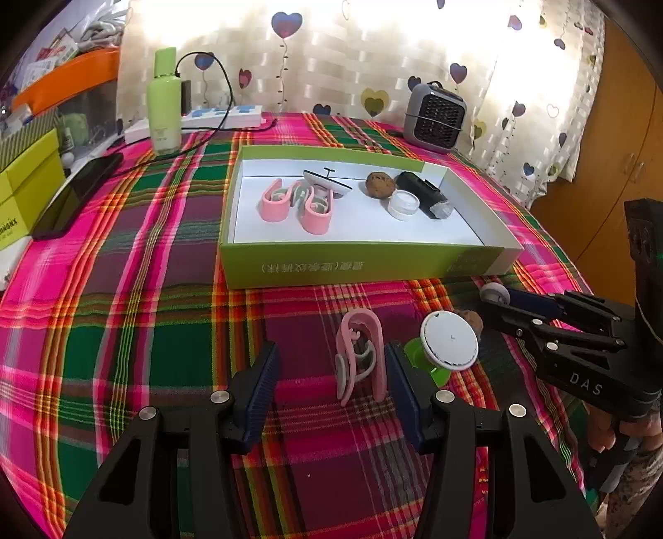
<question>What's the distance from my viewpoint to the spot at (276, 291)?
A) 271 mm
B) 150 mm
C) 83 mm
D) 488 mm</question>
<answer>B)</answer>
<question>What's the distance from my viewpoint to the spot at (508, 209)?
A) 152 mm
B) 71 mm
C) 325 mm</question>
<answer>C)</answer>
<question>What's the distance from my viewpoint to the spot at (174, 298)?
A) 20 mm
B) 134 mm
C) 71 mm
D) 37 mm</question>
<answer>B)</answer>
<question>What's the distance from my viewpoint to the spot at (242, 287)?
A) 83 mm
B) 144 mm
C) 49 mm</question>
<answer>B)</answer>
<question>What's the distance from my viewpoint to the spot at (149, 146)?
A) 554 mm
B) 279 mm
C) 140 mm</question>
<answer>B)</answer>
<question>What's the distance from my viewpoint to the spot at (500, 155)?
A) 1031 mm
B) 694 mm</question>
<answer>B)</answer>
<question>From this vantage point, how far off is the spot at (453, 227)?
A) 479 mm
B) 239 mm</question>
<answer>B)</answer>
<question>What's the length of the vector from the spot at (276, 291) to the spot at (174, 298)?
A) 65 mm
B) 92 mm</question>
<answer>A)</answer>
